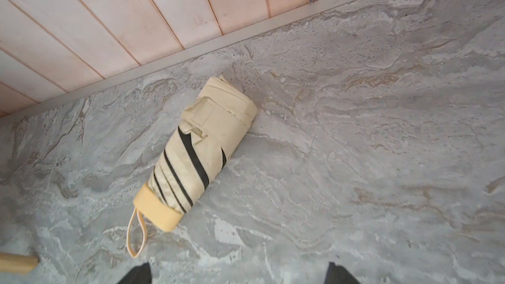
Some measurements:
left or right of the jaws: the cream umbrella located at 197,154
left
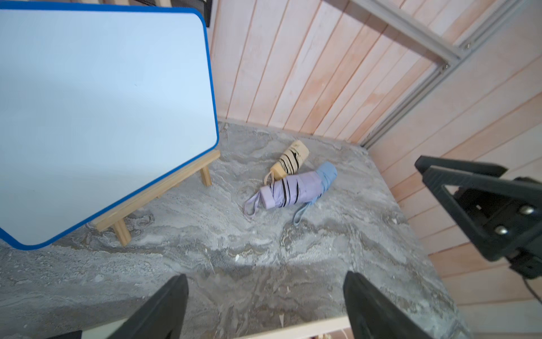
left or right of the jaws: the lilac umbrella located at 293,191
right
